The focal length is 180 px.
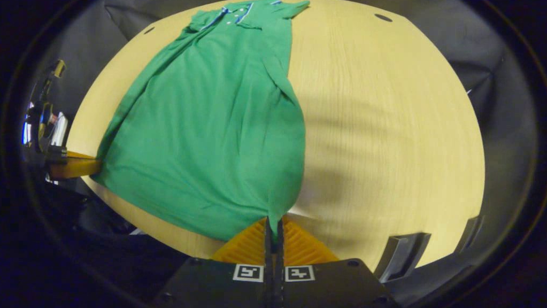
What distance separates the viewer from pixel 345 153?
0.158 metres

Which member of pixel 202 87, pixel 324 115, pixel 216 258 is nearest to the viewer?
pixel 216 258

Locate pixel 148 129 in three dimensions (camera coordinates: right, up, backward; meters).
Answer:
(-0.175, 0.037, -0.189)

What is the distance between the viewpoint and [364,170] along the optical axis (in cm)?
15.1

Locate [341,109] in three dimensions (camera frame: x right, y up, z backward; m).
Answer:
(0.075, 0.054, -0.171)

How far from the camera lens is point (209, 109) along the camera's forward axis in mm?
187

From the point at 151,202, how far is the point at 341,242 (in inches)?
8.79

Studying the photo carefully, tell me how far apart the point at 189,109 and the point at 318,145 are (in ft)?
0.531

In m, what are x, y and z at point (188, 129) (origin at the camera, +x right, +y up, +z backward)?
(-0.101, 0.033, -0.183)

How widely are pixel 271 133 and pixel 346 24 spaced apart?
315mm

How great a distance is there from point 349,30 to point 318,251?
1.241ft

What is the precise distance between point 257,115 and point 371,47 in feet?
0.794

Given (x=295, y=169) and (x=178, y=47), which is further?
(x=178, y=47)

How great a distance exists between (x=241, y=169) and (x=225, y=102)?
9.1cm

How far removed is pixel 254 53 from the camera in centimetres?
20.9

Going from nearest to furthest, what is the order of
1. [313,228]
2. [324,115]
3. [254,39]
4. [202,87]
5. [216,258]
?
1. [216,258]
2. [313,228]
3. [324,115]
4. [202,87]
5. [254,39]

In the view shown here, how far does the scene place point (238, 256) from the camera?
0.274 feet

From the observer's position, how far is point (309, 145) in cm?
16.6

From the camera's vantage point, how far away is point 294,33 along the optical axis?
22.2cm

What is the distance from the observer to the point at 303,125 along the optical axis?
0.559 feet

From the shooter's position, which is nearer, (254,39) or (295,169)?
(295,169)

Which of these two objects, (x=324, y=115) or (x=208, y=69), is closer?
(x=324, y=115)

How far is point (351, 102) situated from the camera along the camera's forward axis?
0.172 m
